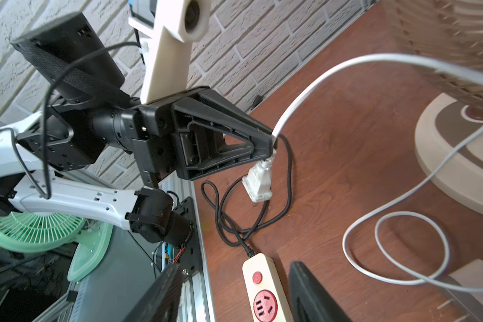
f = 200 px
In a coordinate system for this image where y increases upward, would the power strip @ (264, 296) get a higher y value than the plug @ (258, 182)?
no
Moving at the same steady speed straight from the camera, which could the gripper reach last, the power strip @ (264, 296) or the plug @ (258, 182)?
the power strip
